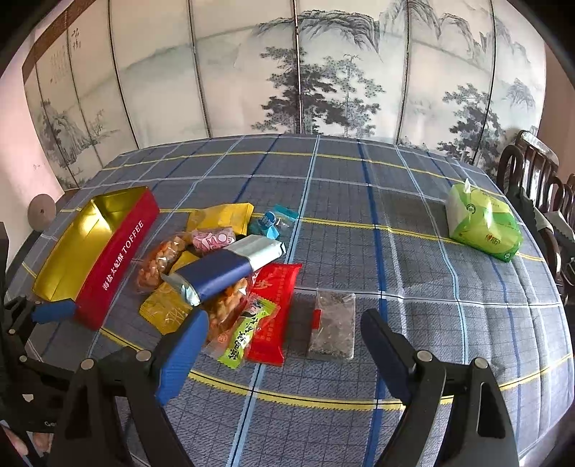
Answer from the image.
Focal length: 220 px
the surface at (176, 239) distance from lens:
25 cm.
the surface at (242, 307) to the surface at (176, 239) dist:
13 cm.
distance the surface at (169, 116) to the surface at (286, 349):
125 cm.
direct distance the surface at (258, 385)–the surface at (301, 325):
7 cm.
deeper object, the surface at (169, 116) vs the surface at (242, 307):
The surface at (169, 116).
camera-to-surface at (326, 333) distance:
16 cm.
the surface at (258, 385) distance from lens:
16 cm.
